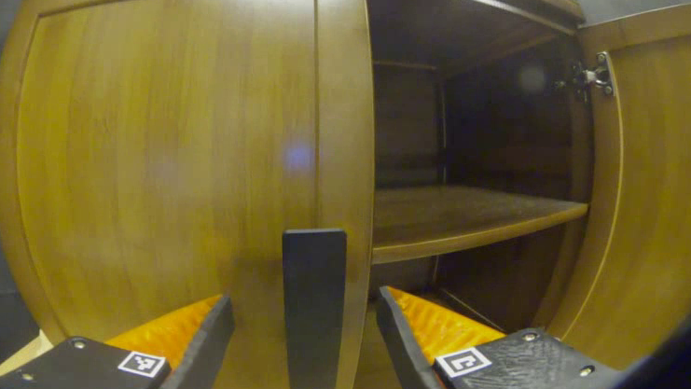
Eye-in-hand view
the dark handle at (312, 309) depth estimate (cm) = 15.6
the surface at (336, 122) depth estimate (cm) = 17.7
the surface at (78, 272) depth estimate (cm) = 15.0
the surface at (161, 232) depth estimate (cm) = 16.5
the surface at (235, 243) depth estimate (cm) = 17.9
the surface at (363, 71) depth estimate (cm) = 17.6
distance from camera to the surface at (546, 66) (cm) = 27.1
depth of the surface at (456, 5) (cm) = 22.0
